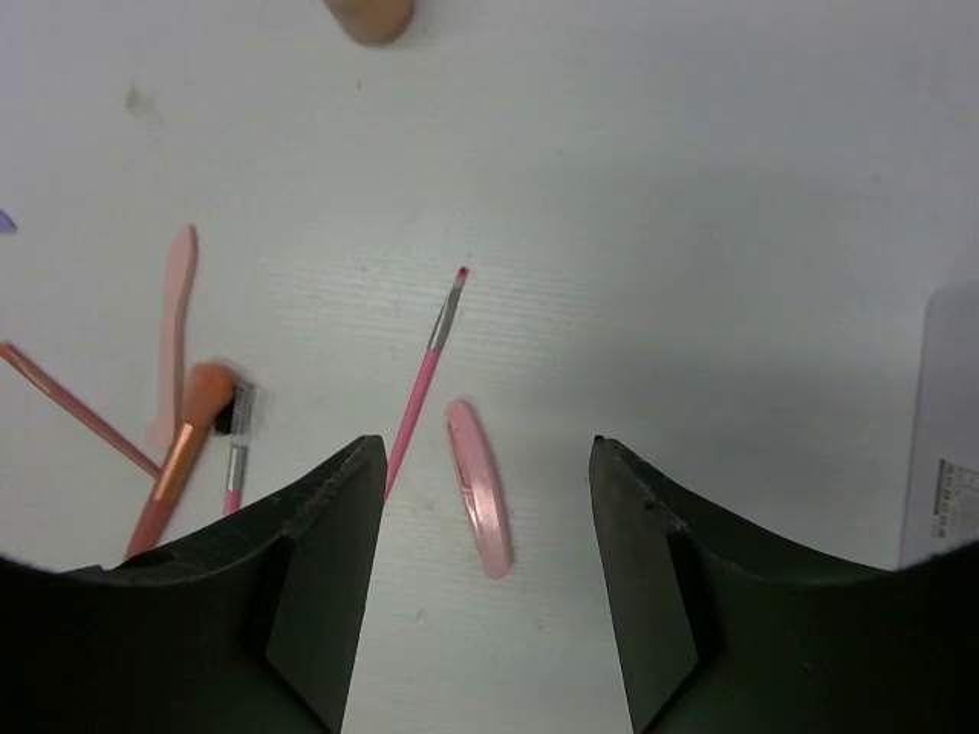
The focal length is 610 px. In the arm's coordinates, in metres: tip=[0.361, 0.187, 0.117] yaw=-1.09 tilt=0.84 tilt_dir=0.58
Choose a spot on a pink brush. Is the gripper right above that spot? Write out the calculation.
Pink brush: pixel (181, 260)
Where the gripper would land: (518, 407)
Error right in the picture: about -0.158 m
Error up in the picture: about 0.069 m
Picture right, in the arm's axes = (cos(yaw), sin(yaw)) = (cos(-1.09), sin(-1.09)) = (0.462, -0.887)
Picture up, in the arm's axes = (-sin(yaw), cos(yaw)) = (0.887, 0.462)
Move = error right * picture right + error up * picture up = -0.158 * (0.462, -0.887) + 0.069 * (0.887, 0.462) = (-0.012, 0.172) m
Goal = tip + move = (0.361, 0.187) + (-0.012, 0.172) = (0.349, 0.359) m
Length of the move = sqrt((-0.012)^2 + 0.172^2) = 0.172 m
Lined up (within 0.02 m)? 0.172 >= 0.02, so no
